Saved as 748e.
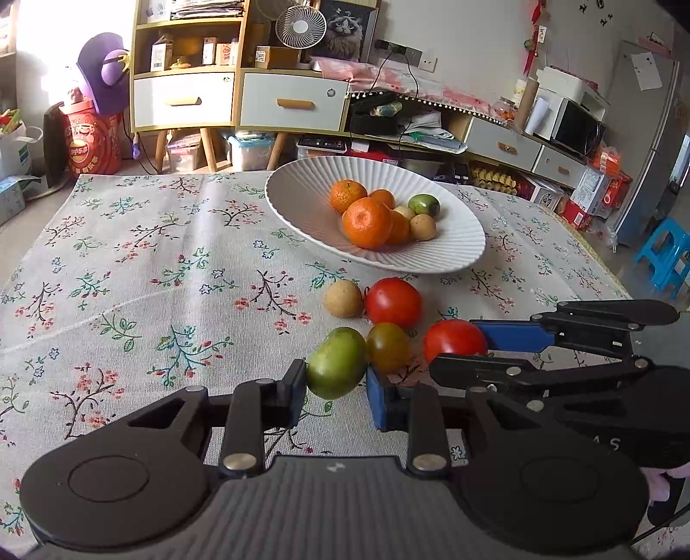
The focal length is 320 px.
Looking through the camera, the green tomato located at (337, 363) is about 6 inches away.
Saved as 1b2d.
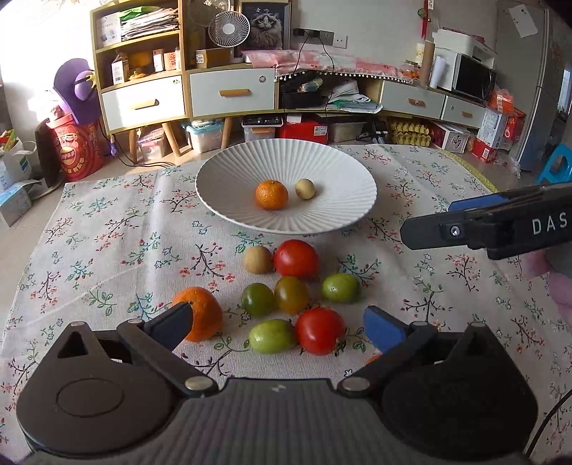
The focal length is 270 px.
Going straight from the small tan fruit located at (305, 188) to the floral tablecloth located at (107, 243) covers 10 inches.
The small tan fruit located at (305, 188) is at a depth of 12 inches.
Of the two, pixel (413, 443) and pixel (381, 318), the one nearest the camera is pixel (413, 443).
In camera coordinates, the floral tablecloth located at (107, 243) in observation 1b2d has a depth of 10 inches.
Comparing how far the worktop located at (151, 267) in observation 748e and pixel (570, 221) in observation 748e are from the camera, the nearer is the worktop located at (151, 267) in observation 748e.
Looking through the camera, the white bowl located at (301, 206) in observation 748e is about 11 inches away.
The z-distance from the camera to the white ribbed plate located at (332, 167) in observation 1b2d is 13 inches.
